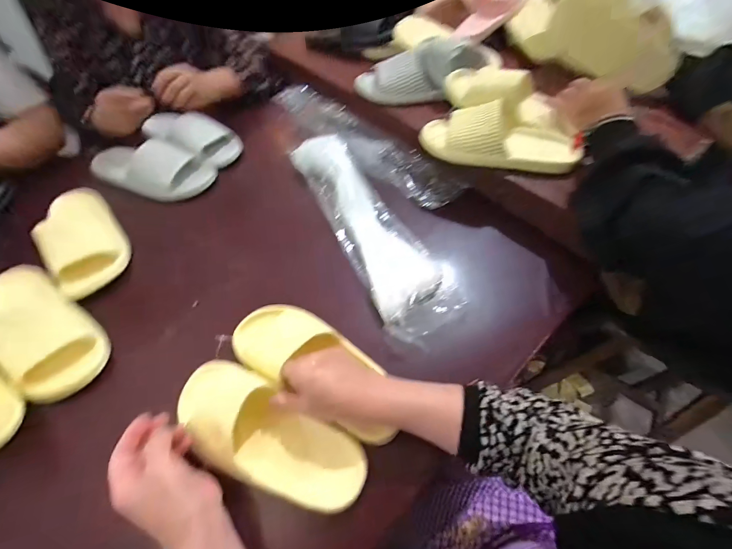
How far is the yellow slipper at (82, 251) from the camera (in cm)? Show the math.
Edge pixels: (55, 197), (107, 283)
Actual size across the view ≈ 17.7 cm
Size in pixels = √((107 - 55)² + (283 - 197)²) = 100 px
Focal length ≈ 320 px
Depth = focal length · actual size / size in pixels = 320 · 17.7 / 100 = 56.6 cm
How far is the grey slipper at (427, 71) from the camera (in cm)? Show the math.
Edge pixels: (371, 101), (485, 46)
Actual size across the view ≈ 27.2 cm
Size in pixels = √((485 - 371)² + (101 - 46)²) = 127 px
Depth = focal length · actual size / size in pixels = 320 · 27.2 / 127 = 68.5 cm
